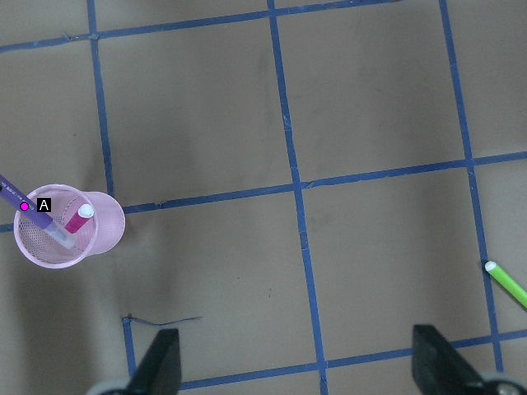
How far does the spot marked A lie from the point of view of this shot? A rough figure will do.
35 centimeters

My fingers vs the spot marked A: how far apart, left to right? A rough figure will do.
left by 23 centimeters

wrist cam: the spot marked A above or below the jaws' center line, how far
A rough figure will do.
up by 3 centimeters

